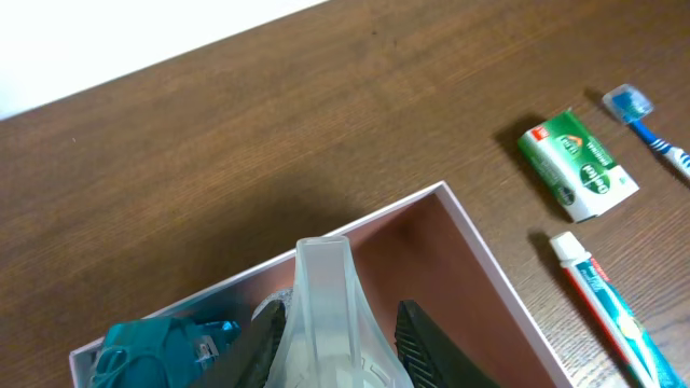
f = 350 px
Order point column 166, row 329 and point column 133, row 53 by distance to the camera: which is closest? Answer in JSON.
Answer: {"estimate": "point column 166, row 329"}
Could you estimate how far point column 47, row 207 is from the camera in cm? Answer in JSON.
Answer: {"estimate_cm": 26}
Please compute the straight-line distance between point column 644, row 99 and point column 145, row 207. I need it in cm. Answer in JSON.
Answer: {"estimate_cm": 45}
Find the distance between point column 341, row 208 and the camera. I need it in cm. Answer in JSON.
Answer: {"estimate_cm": 28}
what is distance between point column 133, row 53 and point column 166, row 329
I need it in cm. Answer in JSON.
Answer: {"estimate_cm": 27}
